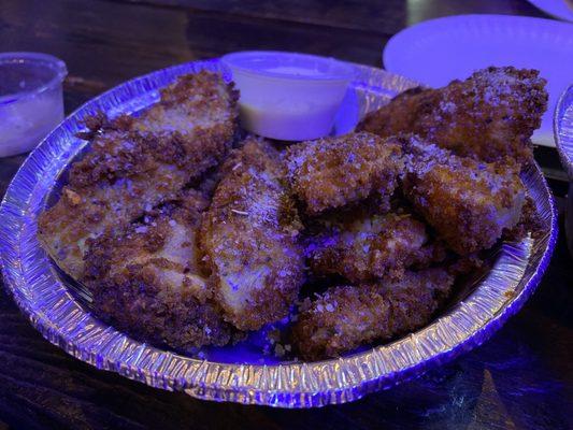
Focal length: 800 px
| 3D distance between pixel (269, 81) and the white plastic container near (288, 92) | 12 mm |
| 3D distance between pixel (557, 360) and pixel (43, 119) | 315 mm |
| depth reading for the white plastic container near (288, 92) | 421 mm |
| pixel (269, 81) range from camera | 420 mm |
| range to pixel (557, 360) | 340 mm |
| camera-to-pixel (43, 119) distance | 476 mm |
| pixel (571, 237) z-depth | 377 mm |
